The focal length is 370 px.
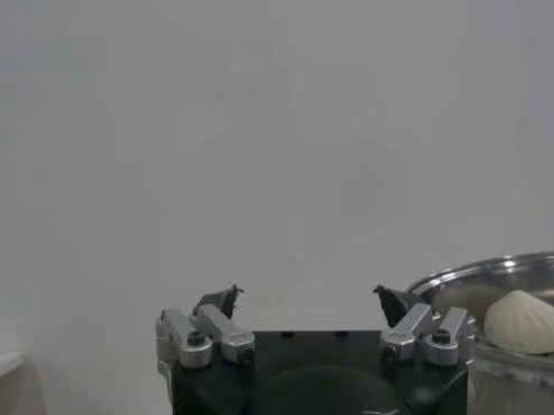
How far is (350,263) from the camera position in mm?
618

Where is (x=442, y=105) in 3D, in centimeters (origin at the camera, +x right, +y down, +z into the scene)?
(26.8, -16.5, 59.0)

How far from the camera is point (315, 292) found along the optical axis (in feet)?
2.048

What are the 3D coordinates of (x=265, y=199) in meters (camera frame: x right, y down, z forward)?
(-0.018, -0.014, 0.612)

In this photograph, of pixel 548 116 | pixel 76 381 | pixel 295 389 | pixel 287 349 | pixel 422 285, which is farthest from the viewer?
pixel 76 381

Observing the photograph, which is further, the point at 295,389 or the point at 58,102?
the point at 58,102

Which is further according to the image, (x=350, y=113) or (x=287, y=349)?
(x=350, y=113)

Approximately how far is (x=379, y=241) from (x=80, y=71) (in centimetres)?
55.9

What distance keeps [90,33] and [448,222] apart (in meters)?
0.656

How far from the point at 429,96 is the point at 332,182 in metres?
0.208

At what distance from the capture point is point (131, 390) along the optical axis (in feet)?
2.134

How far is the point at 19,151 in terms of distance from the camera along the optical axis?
0.618 metres

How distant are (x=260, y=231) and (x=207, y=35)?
1.066 ft

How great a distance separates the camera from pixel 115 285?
0.634 metres

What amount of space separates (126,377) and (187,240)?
10.48 inches

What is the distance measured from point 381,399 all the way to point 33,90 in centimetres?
69.6

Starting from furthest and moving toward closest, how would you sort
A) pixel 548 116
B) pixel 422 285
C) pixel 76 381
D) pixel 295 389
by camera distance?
1. pixel 76 381
2. pixel 548 116
3. pixel 422 285
4. pixel 295 389

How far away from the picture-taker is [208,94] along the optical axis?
60.0cm

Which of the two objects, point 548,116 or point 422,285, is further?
point 548,116

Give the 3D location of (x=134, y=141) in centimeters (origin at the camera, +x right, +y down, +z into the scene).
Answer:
(-23.1, -10.7, 61.1)

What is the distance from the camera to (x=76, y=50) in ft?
1.971

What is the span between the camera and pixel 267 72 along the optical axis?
1.948 feet

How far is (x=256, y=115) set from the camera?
0.600 metres
